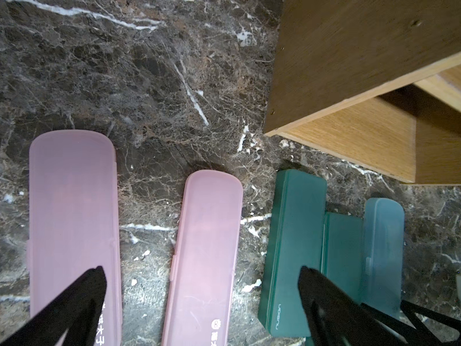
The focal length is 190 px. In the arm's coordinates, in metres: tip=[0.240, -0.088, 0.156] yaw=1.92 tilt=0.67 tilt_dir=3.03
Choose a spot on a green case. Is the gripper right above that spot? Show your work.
Green case: pixel (295, 238)
Where the gripper would land: (165, 228)
Offset right in the image ≈ 0.165 m
Offset up in the image ≈ -0.018 m
Image right, in the arm's axes = (cos(yaw), sin(yaw)) = (cos(1.92), sin(1.92)) = (-0.342, 0.940)
Image up, in the arm's axes = (-sin(yaw), cos(yaw)) = (-0.940, -0.342)
Move = offset right × image right + offset up × image up = 0.165 × (-0.342, 0.940) + (-0.018) × (-0.940, -0.342) = (-0.040, 0.161) m
Target = tip + move = (0.240, -0.088) + (-0.040, 0.161) = (0.200, 0.073) m
Length of the move = √((-0.040)² + 0.161²) = 0.166 m
Lined up (within 0.02 m)? 0.166 ≥ 0.02, so no
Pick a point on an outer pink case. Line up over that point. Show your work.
Outer pink case: pixel (203, 260)
Where the gripper would land: (165, 228)
Offset right in the image ≈ 0.041 m
Offset up in the image ≈ -0.033 m
Image right, in the arm's axes = (cos(yaw), sin(yaw)) = (cos(1.92), sin(1.92)) = (-0.342, 0.940)
Image up, in the arm's axes = (-sin(yaw), cos(yaw)) = (-0.940, -0.342)
Move = offset right × image right + offset up × image up = 0.041 × (-0.342, 0.940) + (-0.033) × (-0.940, -0.342) = (0.017, 0.050) m
Target = tip + move = (0.240, -0.088) + (0.017, 0.050) = (0.257, -0.038) m
Length of the move = √(0.017² + 0.050²) = 0.053 m
Lined up before moving (within 0.02 m)? 0.053 ≥ 0.02, so no
